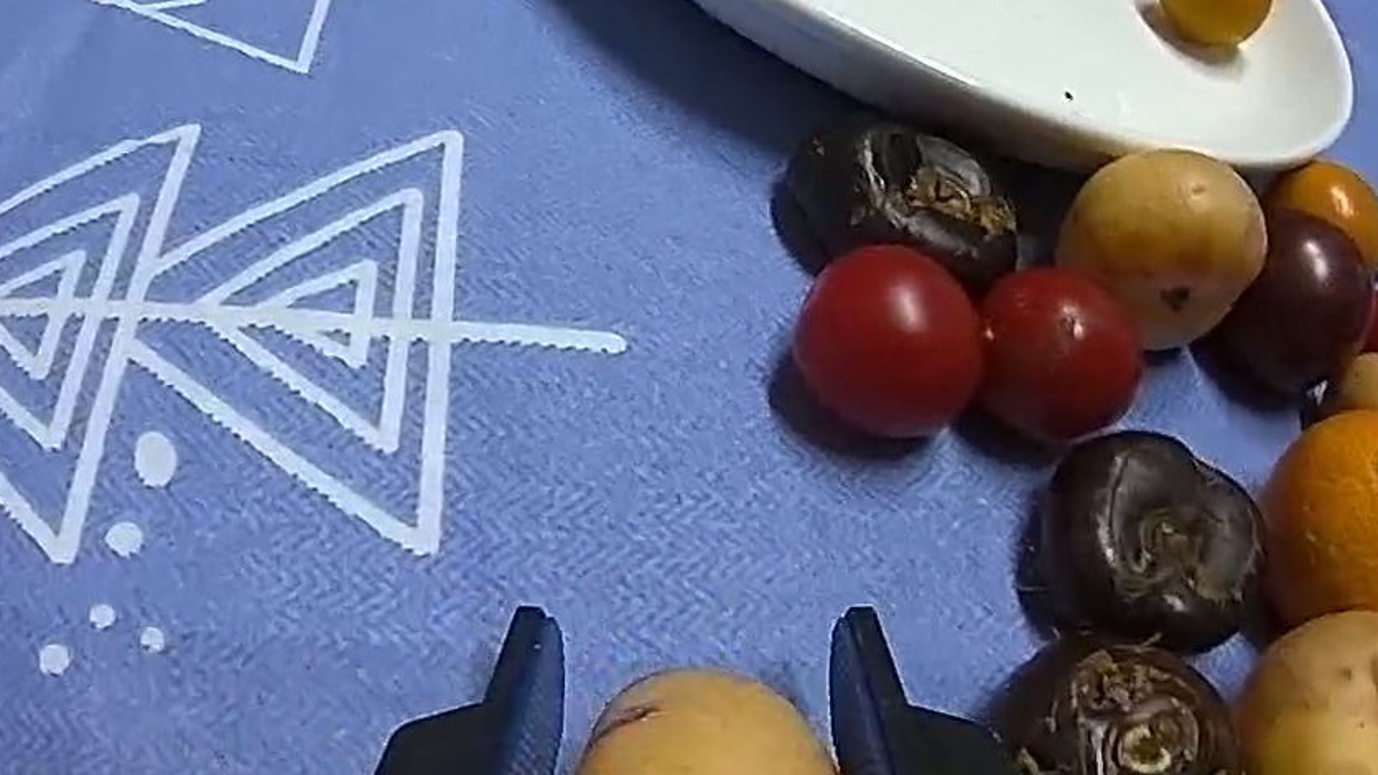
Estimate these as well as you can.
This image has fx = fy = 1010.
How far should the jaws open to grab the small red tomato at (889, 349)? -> 3.1 centimeters.
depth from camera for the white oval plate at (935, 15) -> 24.6 centimeters.
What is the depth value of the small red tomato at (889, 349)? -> 15.4 centimeters.
